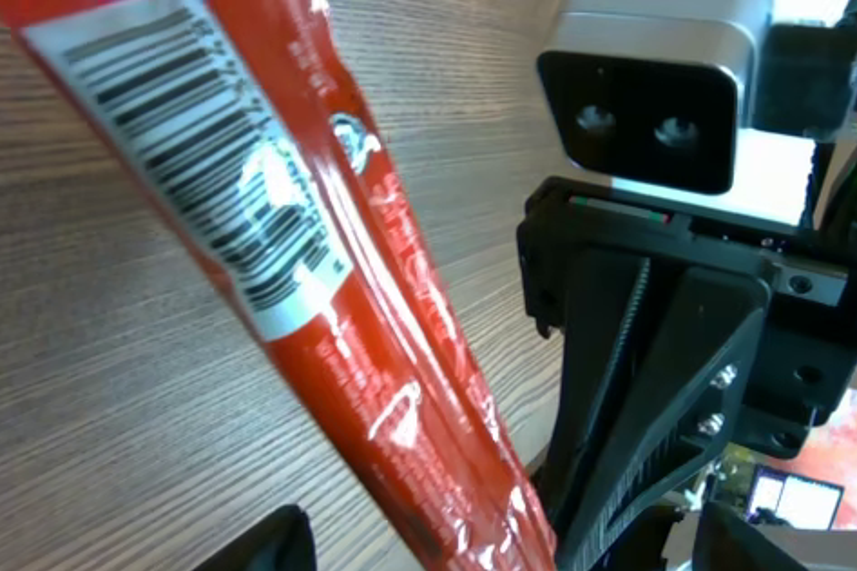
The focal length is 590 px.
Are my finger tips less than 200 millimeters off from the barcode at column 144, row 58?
yes
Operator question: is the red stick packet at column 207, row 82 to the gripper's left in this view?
yes
